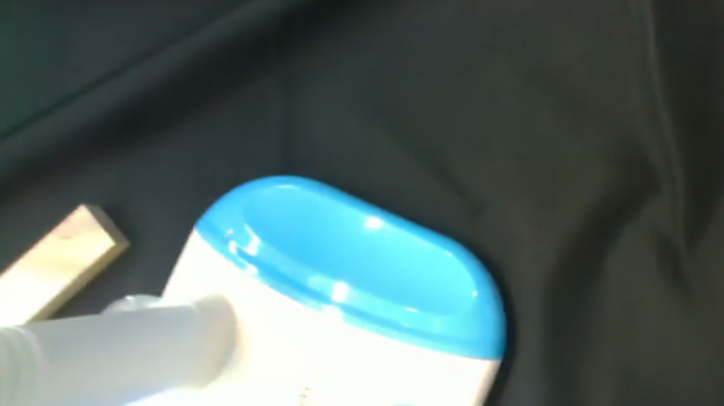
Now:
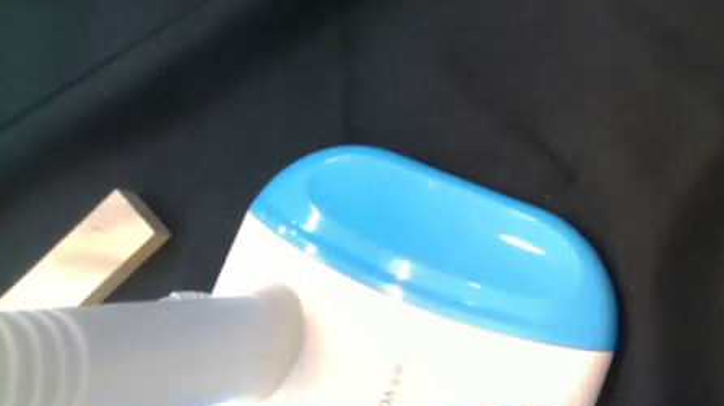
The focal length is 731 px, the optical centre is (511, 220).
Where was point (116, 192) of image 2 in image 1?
[82, 207]
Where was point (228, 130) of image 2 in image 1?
[181, 156]
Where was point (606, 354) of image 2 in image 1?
[495, 363]
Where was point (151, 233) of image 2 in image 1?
[112, 243]
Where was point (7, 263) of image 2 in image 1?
out of view
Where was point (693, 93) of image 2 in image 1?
[582, 142]
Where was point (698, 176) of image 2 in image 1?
[583, 213]
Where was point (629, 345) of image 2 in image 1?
[516, 355]
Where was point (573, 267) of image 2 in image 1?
[471, 288]
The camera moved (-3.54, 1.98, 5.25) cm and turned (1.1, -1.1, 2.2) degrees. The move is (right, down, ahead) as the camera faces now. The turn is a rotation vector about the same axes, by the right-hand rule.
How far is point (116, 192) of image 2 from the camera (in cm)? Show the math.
Same point in image 1: (82, 207)
Lens distortion: small
Corrected for the turn = (82, 207) rotated by (-1.1, 1.1, -2.2) degrees = (101, 237)
Disparity in y = 237 - 192 = 45 px
Pixels from centre = 237 - 220 = 17 px
Depth = (focal length * move down - pixels from centre * move ahead) / disparity = (731 * 1.98 - 17 * 5.25) / 45 = (1447.38 - 89.25) / 45 = 1358.13 / 45 = 30.2 cm
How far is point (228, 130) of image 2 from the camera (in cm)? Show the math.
Same point in image 1: (181, 156)
Lens distortion: small
Corrected for the turn = (181, 156) rotated by (-1.1, 1.1, -2.2) degrees = (196, 183)
Disparity in y = 183 - 130 = 53 px
Pixels from centre = 183 - 220 = -37 px
Depth = (focal length * move down - pixels from centre * move ahead) / disparity = (731 * 1.98 - (-37) * 5.25) / 53 = (1447.38 - (-194.25)) / 53 = 1641.63 / 53 = 31.0 cm
